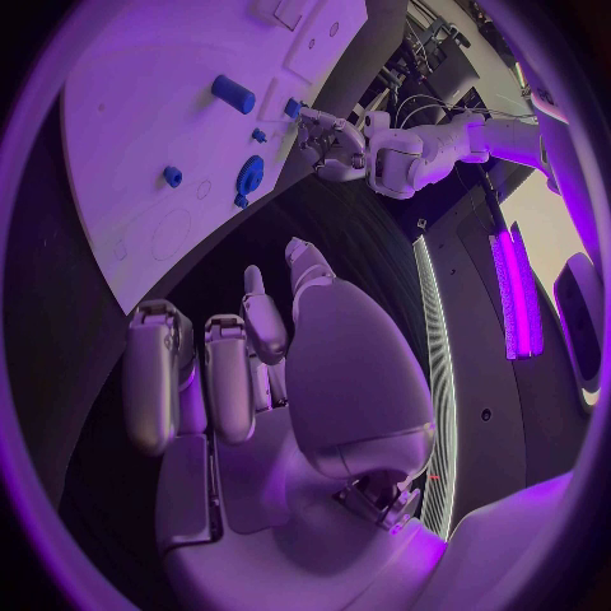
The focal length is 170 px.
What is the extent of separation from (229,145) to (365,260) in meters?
1.284

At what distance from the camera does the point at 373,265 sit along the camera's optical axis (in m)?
1.337

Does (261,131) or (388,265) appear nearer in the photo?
(261,131)

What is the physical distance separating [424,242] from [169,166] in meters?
3.126

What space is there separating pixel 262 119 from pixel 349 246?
1.139m

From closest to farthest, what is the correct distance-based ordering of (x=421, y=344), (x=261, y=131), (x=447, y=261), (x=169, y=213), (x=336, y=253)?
1. (x=169, y=213)
2. (x=261, y=131)
3. (x=336, y=253)
4. (x=421, y=344)
5. (x=447, y=261)

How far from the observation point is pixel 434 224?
225.9 cm

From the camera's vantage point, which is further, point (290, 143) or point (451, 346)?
point (451, 346)

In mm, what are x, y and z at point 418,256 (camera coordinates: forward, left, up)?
(2253, -1820, 608)

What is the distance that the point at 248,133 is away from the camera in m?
0.184

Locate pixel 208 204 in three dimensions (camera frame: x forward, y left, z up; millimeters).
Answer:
(210, 133, 117)

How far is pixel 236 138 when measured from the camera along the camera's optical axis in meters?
0.171

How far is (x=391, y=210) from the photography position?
8.015 ft

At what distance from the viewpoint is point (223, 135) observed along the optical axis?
149 millimetres

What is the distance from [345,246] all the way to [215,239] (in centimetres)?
104.1

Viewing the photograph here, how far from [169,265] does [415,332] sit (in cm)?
171.0

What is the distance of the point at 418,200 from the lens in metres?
2.245

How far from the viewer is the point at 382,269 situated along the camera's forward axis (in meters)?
1.414

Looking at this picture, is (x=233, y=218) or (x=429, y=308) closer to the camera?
(x=233, y=218)

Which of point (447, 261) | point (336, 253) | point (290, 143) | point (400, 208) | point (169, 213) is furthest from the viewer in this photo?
point (400, 208)

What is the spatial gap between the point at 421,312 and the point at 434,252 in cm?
95.4

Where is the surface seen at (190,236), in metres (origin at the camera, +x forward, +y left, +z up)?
(0.214, 0.161, 0.081)

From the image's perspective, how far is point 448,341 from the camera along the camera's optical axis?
1.205m
